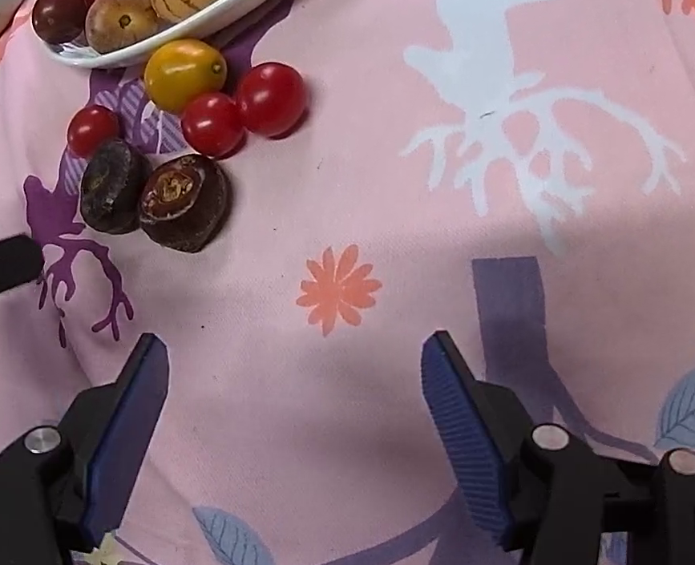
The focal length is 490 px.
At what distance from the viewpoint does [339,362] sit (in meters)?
0.177

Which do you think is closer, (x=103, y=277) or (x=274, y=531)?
(x=274, y=531)

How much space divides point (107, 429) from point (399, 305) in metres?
0.114

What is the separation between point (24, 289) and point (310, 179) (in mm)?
183

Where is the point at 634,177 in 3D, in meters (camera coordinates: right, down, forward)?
(0.104, -0.034, 0.153)

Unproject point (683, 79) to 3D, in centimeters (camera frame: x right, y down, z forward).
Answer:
(13.5, -7.3, 14.9)

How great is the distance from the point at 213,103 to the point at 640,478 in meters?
0.204

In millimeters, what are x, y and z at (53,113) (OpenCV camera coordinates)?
(-197, -110, 274)

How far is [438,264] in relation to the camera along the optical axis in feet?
0.570

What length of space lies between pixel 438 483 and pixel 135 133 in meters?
0.225

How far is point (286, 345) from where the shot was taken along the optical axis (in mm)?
185

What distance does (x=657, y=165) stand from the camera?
5.92 inches

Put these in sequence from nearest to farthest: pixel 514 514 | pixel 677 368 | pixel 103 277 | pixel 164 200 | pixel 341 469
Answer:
pixel 514 514, pixel 677 368, pixel 341 469, pixel 164 200, pixel 103 277

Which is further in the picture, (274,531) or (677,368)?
(274,531)

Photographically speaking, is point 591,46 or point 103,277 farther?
point 103,277

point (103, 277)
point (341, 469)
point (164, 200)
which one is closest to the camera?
point (341, 469)

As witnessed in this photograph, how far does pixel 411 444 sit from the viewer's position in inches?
6.38

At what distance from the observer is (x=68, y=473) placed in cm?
7.2

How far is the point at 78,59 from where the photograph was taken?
0.745ft

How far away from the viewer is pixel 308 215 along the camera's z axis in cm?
19.7

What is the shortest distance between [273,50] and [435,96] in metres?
0.088

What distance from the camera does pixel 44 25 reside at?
0.233 m

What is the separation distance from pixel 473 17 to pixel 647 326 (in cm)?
14.6
